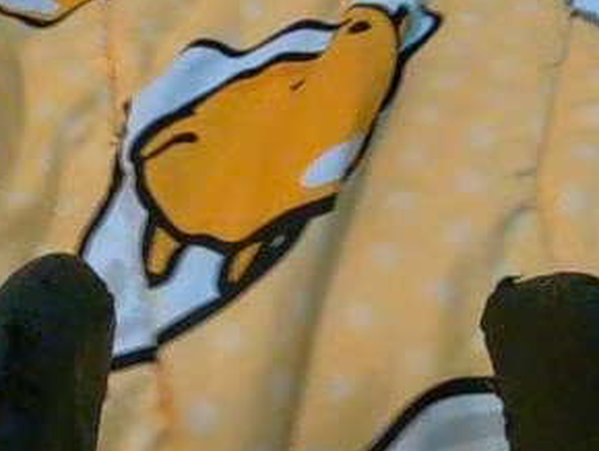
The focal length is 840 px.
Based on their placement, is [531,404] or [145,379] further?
[145,379]

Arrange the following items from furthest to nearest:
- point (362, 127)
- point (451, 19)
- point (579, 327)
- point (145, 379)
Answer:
point (451, 19), point (362, 127), point (145, 379), point (579, 327)

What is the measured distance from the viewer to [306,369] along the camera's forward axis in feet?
0.96

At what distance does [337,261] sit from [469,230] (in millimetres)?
55

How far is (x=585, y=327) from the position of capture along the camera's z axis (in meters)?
0.09

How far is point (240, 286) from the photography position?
11.40 inches

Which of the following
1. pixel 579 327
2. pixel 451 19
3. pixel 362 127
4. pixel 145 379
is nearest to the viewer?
pixel 579 327

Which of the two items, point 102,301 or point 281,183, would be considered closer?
point 102,301

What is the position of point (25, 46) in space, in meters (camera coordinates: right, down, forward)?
(-0.132, -0.086, 0.394)

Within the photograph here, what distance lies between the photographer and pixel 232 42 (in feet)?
1.31

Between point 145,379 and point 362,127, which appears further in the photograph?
point 362,127

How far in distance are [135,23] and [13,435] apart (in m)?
0.37

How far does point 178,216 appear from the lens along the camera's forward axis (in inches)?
12.21

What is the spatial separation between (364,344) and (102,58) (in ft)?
0.62

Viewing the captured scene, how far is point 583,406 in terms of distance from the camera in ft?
0.27

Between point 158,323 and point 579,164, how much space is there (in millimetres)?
189

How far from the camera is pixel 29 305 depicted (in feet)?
0.28

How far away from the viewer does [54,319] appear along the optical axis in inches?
3.42

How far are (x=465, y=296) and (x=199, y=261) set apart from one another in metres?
0.10

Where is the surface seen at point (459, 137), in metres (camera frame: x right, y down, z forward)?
(0.067, -0.037, 0.359)

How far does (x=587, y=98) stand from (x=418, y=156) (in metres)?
0.09

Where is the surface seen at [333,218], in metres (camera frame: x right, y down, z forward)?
(0.012, -0.002, 0.316)

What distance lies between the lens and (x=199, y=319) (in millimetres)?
283
